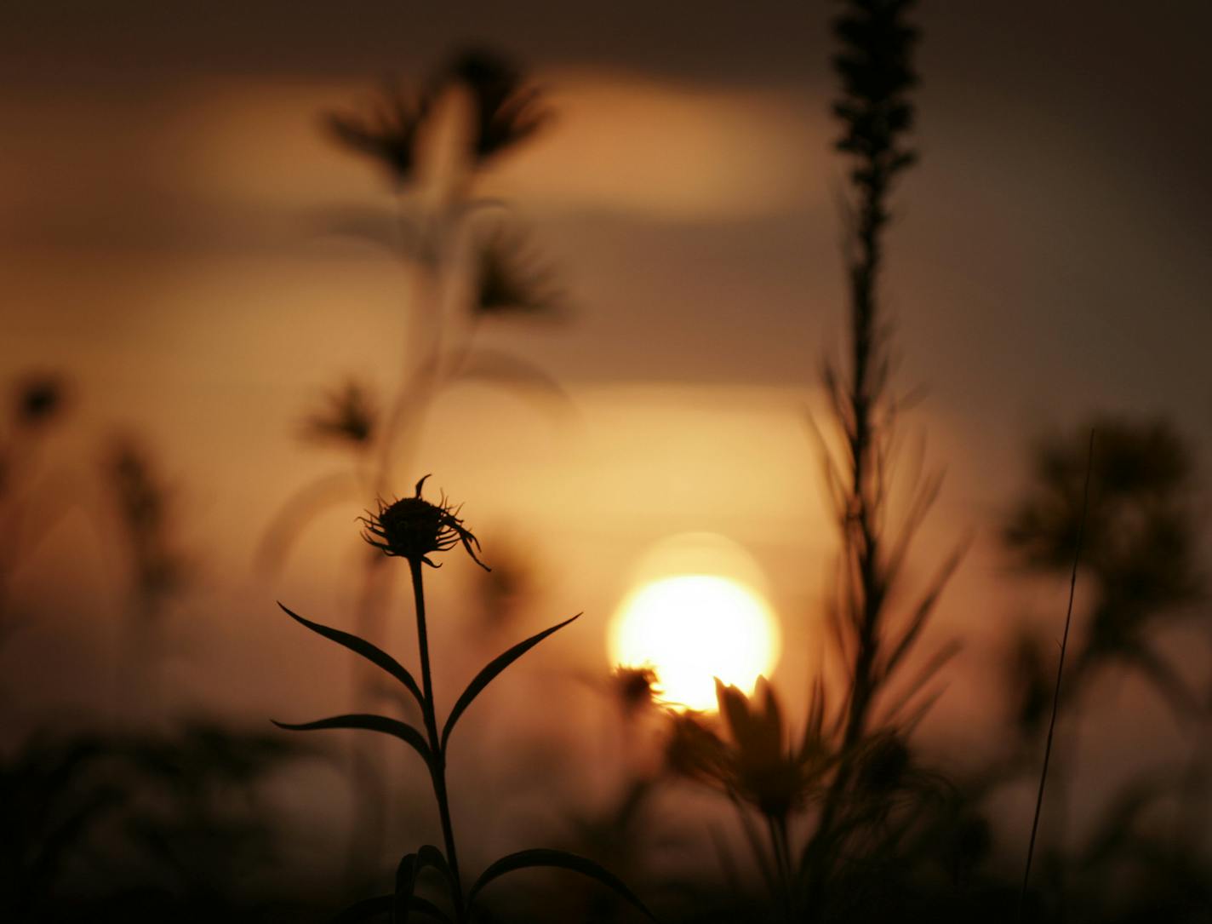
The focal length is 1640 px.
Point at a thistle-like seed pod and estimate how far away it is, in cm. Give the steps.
Pixel: (420, 529)
Edge pixels: (362, 519), (479, 541)
Apparent size = √((479 − 362)² + (541 − 519)²) = 119 px
True size ≈ 2.8 cm
Distance = focal length × true size ÷ apparent size = 1640 × 2.8 ÷ 119 = 38.6 cm
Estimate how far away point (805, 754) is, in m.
0.35
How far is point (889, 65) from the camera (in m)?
0.40
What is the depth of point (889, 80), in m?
0.40
